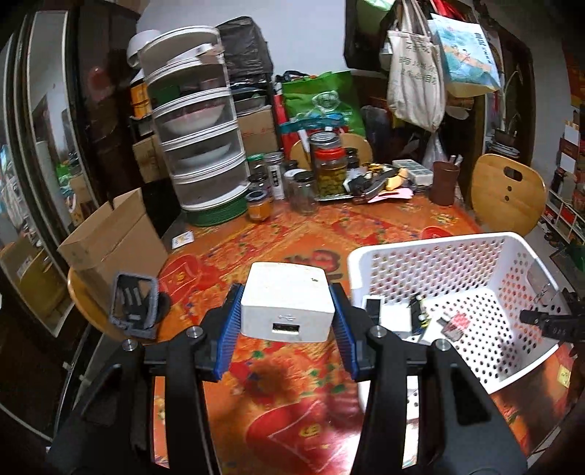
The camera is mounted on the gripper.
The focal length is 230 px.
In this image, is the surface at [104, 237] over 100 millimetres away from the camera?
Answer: Yes
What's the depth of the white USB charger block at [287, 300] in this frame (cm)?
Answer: 10.2 centimetres
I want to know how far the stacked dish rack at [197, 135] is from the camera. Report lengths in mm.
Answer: 520 millimetres
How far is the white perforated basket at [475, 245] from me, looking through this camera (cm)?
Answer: 25.0 centimetres
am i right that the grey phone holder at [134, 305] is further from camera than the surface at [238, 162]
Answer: No
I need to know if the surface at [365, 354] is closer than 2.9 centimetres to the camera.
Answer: No
